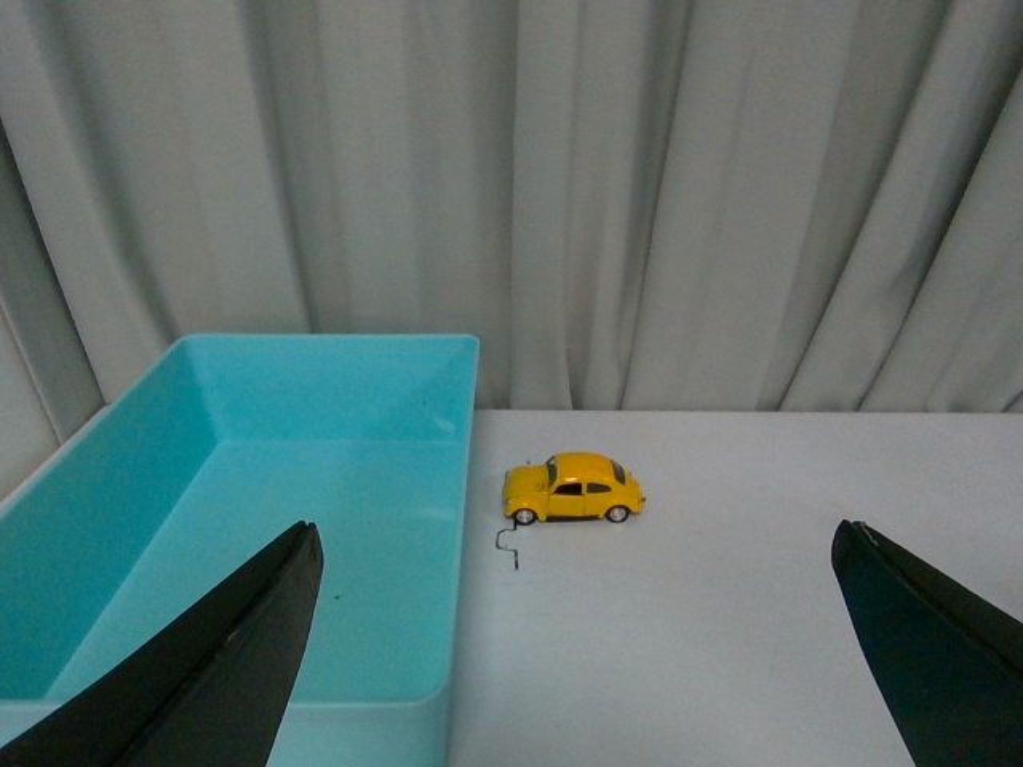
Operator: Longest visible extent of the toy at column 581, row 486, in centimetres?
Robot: Approximately 10.1 centimetres.
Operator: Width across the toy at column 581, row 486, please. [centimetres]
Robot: Approximately 4.8 centimetres.
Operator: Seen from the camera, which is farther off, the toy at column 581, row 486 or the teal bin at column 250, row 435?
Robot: The teal bin.
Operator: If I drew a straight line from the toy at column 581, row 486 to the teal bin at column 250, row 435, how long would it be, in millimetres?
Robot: Approximately 296 millimetres.
